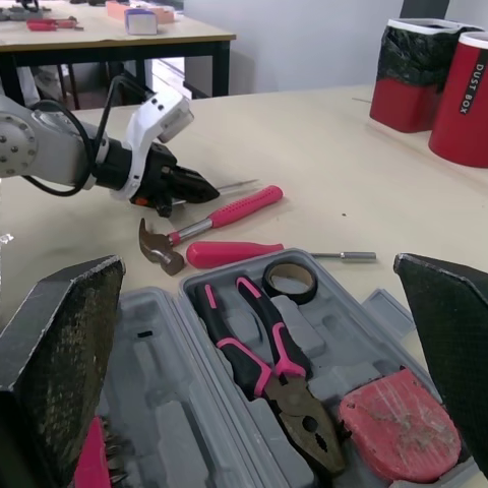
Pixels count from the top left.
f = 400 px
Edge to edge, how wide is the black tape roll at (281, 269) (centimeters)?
4.4 centimeters.

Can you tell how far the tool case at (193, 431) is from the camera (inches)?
8.7 inches.

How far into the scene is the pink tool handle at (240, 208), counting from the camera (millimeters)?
410 millimeters.

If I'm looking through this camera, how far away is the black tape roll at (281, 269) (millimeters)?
327 millimeters.

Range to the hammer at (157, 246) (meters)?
0.360 meters.

